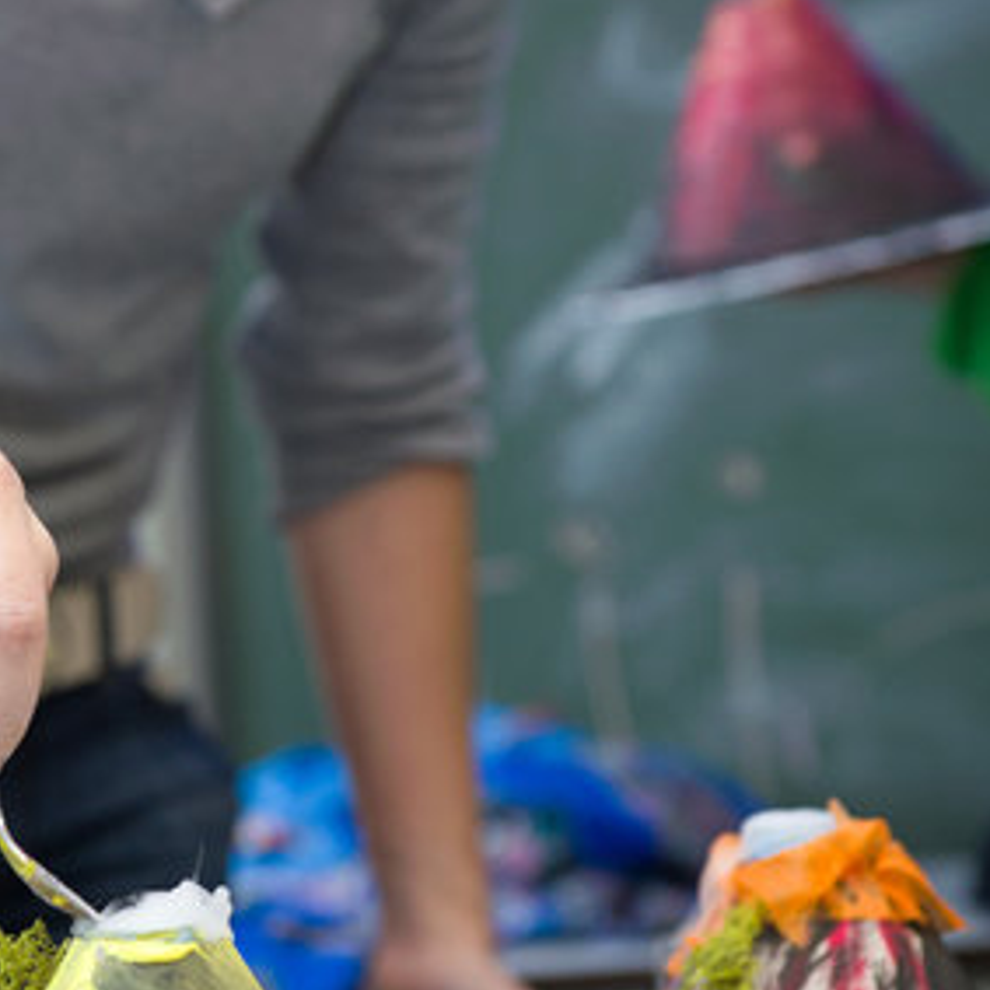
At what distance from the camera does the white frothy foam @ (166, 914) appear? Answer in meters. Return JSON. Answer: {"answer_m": 0.84}
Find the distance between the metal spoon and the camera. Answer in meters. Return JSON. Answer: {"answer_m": 0.82}
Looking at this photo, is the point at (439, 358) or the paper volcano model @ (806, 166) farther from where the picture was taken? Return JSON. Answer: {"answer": "paper volcano model @ (806, 166)"}
